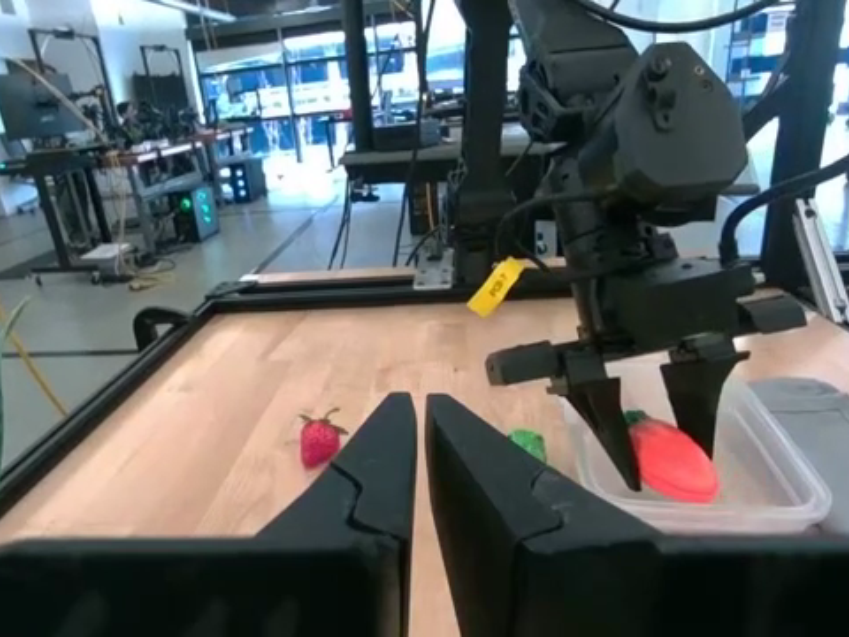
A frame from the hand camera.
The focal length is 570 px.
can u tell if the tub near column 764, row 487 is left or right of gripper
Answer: right
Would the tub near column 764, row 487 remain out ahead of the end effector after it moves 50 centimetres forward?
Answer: No
